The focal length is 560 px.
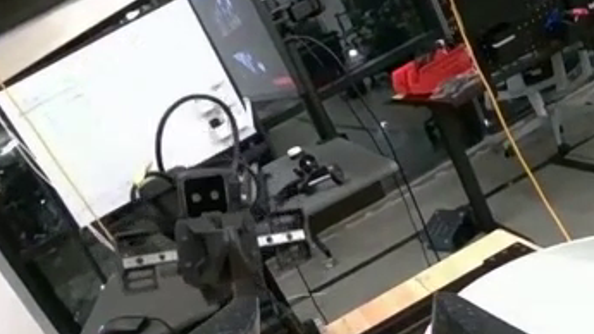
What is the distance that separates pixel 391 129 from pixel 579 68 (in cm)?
114.2

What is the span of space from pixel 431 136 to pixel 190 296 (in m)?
2.85

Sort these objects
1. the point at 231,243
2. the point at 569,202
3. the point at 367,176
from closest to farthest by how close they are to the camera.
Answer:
the point at 231,243
the point at 367,176
the point at 569,202

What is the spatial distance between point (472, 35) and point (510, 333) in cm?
239.6

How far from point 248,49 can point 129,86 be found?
7.852 feet

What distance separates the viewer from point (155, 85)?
11.160 feet

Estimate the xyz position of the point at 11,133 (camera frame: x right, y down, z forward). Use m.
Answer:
(-1.763, -0.203, 3.465)

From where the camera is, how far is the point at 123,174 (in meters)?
3.47

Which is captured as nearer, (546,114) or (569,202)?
(569,202)

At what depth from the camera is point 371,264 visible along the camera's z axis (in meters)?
3.02

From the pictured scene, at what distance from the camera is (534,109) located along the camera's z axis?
340.2cm

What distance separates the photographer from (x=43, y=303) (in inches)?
147.77

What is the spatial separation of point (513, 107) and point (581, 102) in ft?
1.40

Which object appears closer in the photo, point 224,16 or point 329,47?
point 224,16

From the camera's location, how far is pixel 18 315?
359.7cm

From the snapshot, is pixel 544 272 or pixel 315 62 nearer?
pixel 544 272

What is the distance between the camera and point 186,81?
11.161ft

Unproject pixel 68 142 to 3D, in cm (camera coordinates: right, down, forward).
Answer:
(-139.2, -14.7, 342.0)

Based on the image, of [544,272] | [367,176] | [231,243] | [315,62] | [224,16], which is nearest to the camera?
[544,272]

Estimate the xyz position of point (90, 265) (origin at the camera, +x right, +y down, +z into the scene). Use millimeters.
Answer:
(-1404, 675, 3743)

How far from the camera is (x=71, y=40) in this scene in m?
3.54

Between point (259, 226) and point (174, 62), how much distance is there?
118.51 inches

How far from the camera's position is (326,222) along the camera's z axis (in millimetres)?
1075
